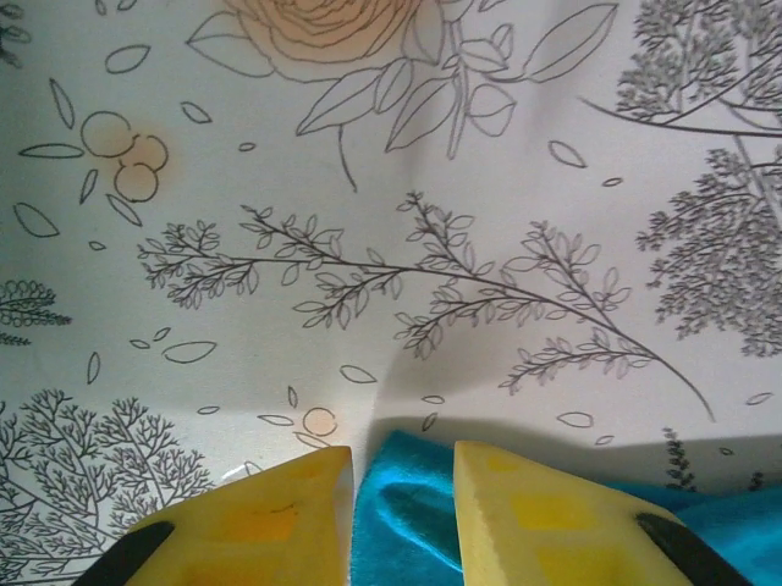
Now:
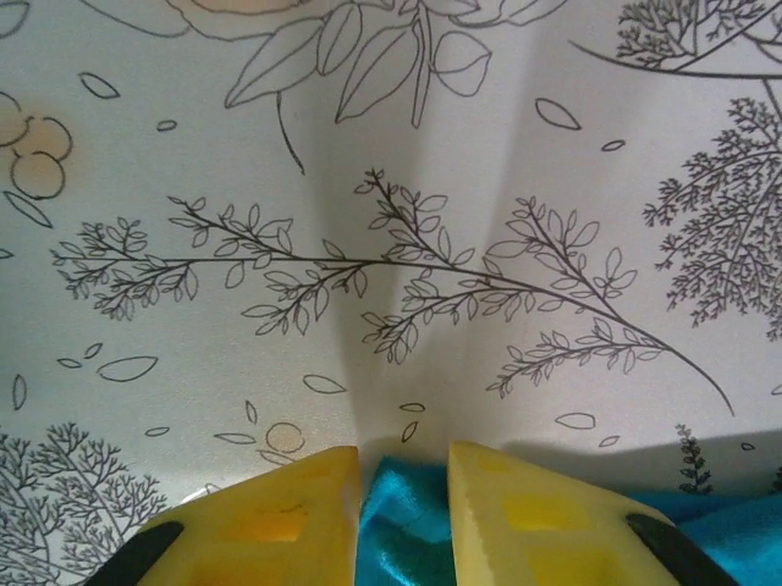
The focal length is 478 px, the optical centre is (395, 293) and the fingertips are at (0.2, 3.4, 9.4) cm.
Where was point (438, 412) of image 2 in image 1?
[455, 404]
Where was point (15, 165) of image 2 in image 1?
[119, 173]
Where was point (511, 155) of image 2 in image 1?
[528, 185]
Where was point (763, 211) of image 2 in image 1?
[736, 243]
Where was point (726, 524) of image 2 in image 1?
[707, 515]
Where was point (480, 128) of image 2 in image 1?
[504, 162]
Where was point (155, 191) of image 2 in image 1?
[231, 200]
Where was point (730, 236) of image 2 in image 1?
[709, 262]
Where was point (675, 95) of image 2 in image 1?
[663, 144]
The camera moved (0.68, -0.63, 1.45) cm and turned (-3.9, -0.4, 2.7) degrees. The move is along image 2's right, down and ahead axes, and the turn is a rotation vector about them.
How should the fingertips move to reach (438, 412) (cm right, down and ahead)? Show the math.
Match in image 1: (455, 404)
Lens distortion: small
Without the rotation = (455, 404) rotated by (3.9, 0.4, -2.7) degrees = (462, 367)
Parallax in y = 367 - 412 = -45 px
Pixels from centre = 367 - 293 = 74 px
Depth = (focal length * move down - pixels from centre * move ahead) / parallax = (478 * (-0.63) - 74 * 1.45) / (-45) = (-301.14 - 107.3) / (-45) = -408.44 / (-45) = 9.1 cm
Right of the camera = (x - centre x) * depth / focal length = (438 - 395) * 9.1 / 478 = 0.8 cm
Down from the camera = (y - centre y) * depth / focal length = (412 - 293) * 9.1 / 478 = 2.3 cm
From the fingertips = (right, down, depth) - fingertips = (0.8, 2.3, 9.1) - (0.2, 3.4, 9.4) = (0.6, -1.1, -0.3) cm
Is that point where the fingertips would close? maybe
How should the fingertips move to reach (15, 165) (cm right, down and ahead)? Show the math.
Match in image 1: (119, 173)
Lens distortion: small
Without the rotation = (119, 173) rotated by (3.9, 0.4, -2.7) degrees = (112, 152)
Parallax in x = 112 - 15 = 97 px
Pixels from centre = 112 - 395 = -283 px
Depth = (focal length * move right - pixels from centre * move ahead) / parallax = (478 * 0.68 - (-283) * 1.45) / 97 = (325.04 - (-410.35)) / 97 = 735.39 / 97 = 7.6 cm
Right of the camera = (x - centre x) * depth / focal length = (15 - 395) * 7.6 / 478 = -6.0 cm
Down from the camera = (y - centre y) * depth / focal length = (165 - 293) * 7.6 / 478 = -2.0 cm
From the fingertips = (right, down, depth) - fingertips = (-6.0, -2.0, 7.6) - (0.2, 3.4, 9.4) = (-6.2, -5.4, -1.8) cm
Is that point where the fingertips would close? no
